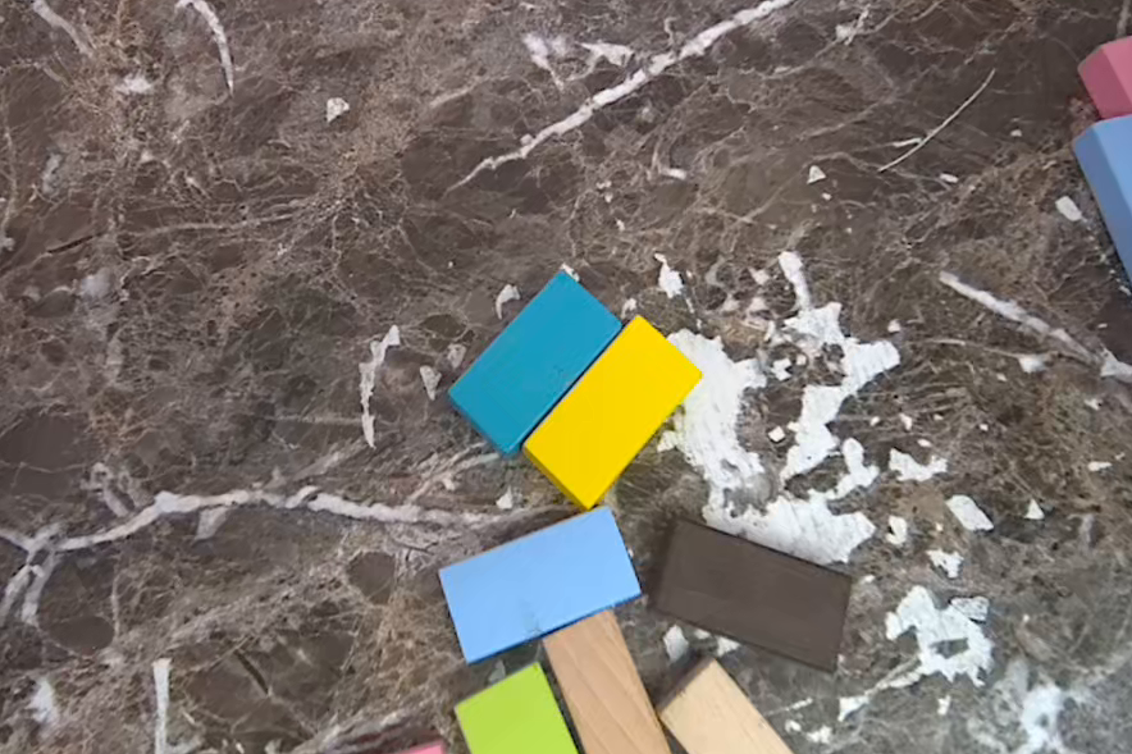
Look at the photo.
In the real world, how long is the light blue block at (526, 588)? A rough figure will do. 60mm
